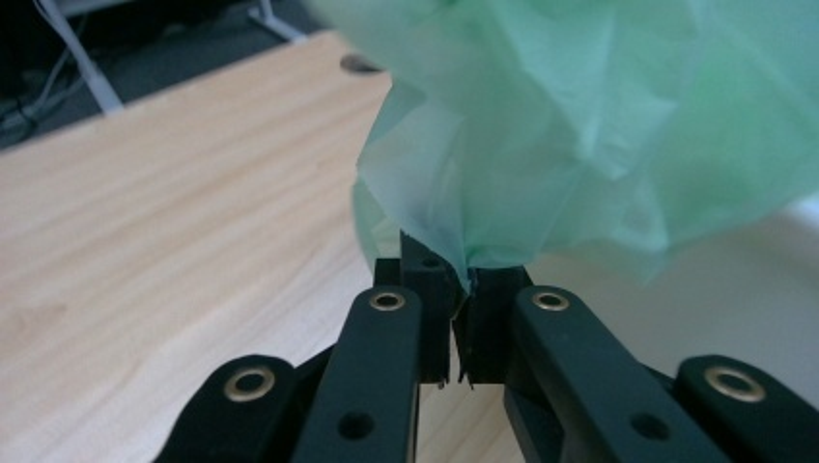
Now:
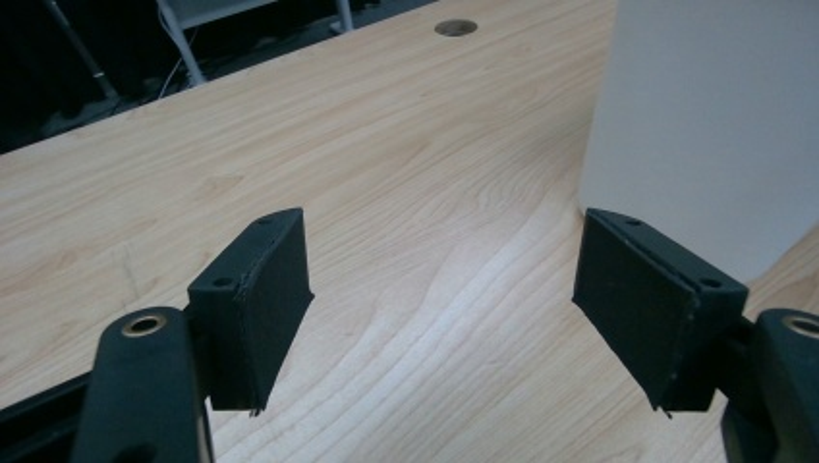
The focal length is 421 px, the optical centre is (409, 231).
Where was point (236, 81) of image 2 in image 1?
[80, 141]
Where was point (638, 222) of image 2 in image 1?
on the gripper
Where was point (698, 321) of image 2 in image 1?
on the gripper
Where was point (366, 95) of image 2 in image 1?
[249, 164]
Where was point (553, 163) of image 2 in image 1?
hidden
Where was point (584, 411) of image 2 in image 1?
out of view
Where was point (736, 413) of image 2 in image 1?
on the gripper
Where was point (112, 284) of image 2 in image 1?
out of view
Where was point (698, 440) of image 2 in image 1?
out of view
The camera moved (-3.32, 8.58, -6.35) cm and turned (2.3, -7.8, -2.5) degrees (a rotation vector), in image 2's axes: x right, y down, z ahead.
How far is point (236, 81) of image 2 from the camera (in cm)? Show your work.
In image 1: (80, 141)
Lens distortion: small
With the camera's turn undone = (80, 141) rotated by (-2.3, 7.8, 2.5) degrees = (169, 154)
Disparity in y = 154 - 81 = 73 px
Pixels from centre = 154 - 231 = -77 px
Depth = (focal length · move down - pixels from centre · move ahead) / disparity = (421 · 8.58 - (-77) · (-6.35)) / 73 = (3612.18 - 488.95) / 73 = 3123.23 / 73 = 42.8 cm
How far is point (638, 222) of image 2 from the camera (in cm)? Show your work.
In image 1: it moves with the camera, so can't triangulate
Depth by eye ≈ 9.5 cm
